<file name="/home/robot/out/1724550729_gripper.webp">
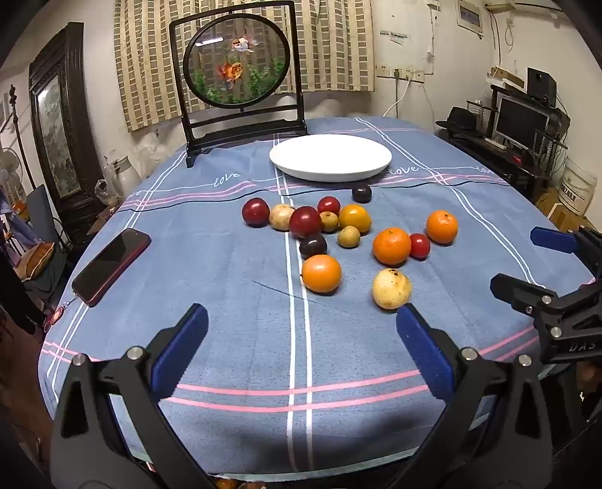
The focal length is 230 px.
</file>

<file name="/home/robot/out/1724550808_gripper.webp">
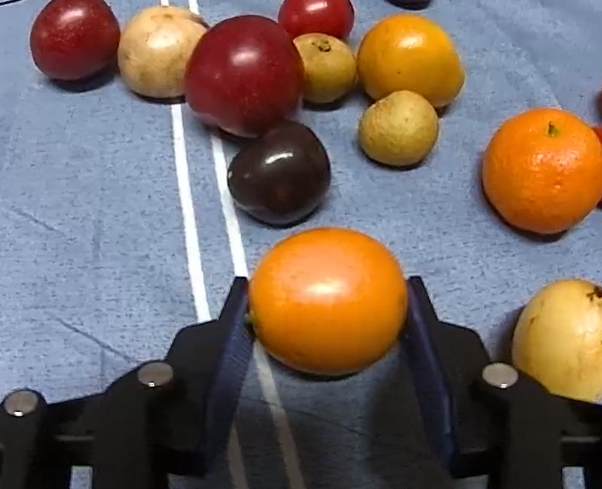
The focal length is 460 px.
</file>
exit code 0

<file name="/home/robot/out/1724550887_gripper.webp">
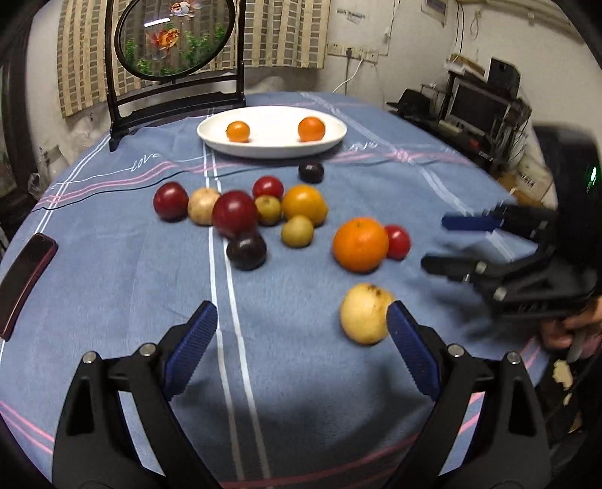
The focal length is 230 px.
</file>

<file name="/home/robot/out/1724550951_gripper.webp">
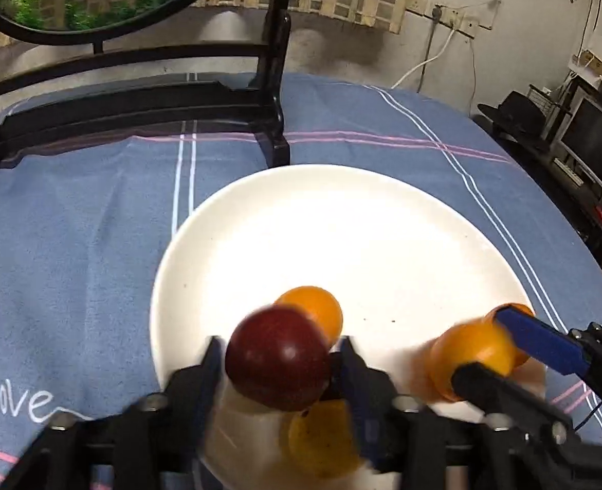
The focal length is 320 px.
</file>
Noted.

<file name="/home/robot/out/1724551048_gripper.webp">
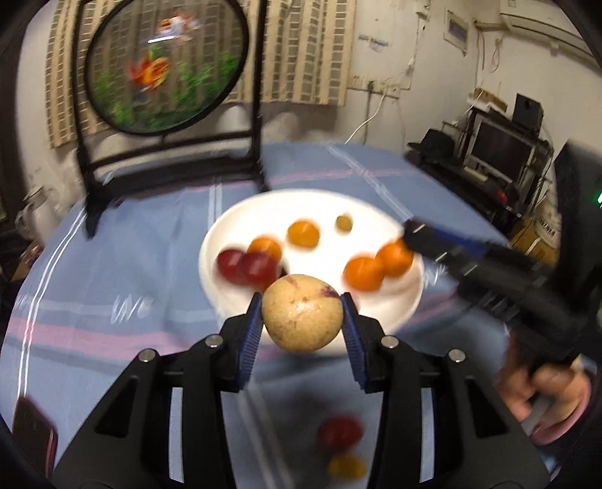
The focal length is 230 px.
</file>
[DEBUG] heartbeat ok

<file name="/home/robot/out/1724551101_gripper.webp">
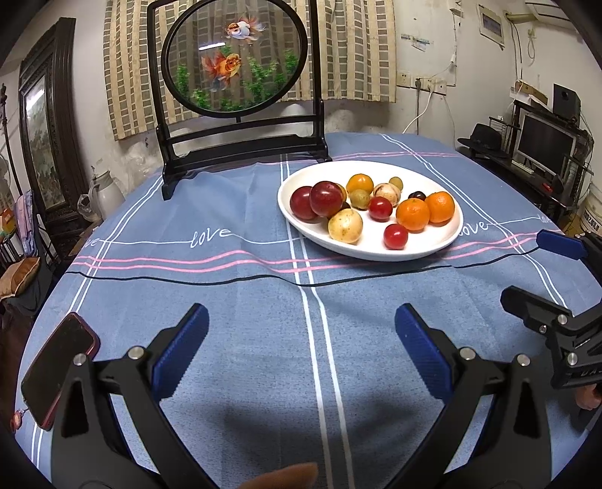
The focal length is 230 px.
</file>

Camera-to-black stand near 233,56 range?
It's roughly 33.7cm from the lens.

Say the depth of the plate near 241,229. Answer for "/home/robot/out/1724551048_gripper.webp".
29.3cm from the camera.

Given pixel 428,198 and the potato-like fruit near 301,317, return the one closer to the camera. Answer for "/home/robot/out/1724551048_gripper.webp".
Going with the potato-like fruit near 301,317.

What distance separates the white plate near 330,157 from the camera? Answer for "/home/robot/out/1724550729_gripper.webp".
Approximately 48.9cm.

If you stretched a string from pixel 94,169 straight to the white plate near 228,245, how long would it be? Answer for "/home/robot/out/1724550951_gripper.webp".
Close to 17.0cm.

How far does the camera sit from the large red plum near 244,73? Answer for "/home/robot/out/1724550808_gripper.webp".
Maybe 13.1cm.

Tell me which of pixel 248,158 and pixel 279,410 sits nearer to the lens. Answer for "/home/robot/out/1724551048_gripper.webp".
The closer one is pixel 279,410.

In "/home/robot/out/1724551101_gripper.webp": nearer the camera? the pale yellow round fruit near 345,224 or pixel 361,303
It looks like pixel 361,303 is nearer.

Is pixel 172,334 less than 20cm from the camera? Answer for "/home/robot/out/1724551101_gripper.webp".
Yep.

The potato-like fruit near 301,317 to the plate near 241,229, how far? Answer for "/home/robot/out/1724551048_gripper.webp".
It comes to 21.7cm.

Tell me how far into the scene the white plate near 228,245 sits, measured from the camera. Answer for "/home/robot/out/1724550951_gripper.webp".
Close to 19.3cm.

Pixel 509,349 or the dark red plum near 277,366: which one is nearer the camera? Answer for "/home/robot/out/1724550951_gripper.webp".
The dark red plum near 277,366 is the nearer one.

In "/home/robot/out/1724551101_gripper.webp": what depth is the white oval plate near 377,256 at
The camera is 21.0cm from the white oval plate near 377,256.

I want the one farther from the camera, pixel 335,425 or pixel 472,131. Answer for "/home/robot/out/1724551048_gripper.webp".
My answer is pixel 472,131.

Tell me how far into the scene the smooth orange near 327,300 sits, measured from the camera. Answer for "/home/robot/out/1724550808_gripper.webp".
Estimated at 10.0cm.

